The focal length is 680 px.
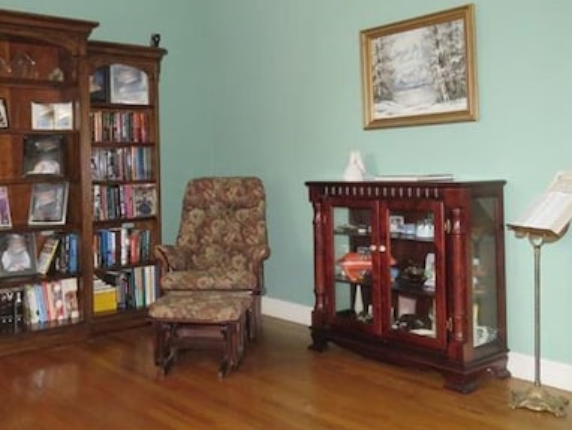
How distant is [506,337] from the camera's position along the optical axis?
3726 mm

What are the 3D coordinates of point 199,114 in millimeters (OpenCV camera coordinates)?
(-708, -817, 5597)

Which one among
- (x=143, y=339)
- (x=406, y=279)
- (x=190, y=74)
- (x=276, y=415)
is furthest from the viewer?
(x=190, y=74)

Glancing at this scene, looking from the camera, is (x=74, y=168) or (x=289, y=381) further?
(x=74, y=168)

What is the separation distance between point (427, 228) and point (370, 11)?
1.55m

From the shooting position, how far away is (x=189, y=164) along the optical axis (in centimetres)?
553

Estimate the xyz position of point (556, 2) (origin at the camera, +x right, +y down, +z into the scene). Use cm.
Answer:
(129, -102, 348)

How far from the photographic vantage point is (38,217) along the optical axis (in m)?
4.47

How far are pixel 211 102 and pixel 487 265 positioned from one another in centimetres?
285

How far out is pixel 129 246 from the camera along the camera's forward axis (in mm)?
4834

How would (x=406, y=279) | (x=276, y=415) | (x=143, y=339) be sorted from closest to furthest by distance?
1. (x=276, y=415)
2. (x=406, y=279)
3. (x=143, y=339)

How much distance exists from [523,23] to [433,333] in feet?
5.36

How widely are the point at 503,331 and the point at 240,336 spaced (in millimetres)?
1406

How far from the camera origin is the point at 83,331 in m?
4.39

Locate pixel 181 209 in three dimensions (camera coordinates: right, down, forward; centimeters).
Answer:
(-79, -4, 516)

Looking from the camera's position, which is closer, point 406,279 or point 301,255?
point 406,279

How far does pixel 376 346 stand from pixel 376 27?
1.94 m

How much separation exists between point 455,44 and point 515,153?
71cm

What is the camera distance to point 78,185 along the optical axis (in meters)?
4.44

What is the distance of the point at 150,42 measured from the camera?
5.23 meters

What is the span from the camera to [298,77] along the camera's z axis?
490cm

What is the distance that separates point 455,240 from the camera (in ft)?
11.4

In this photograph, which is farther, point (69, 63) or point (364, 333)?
point (69, 63)
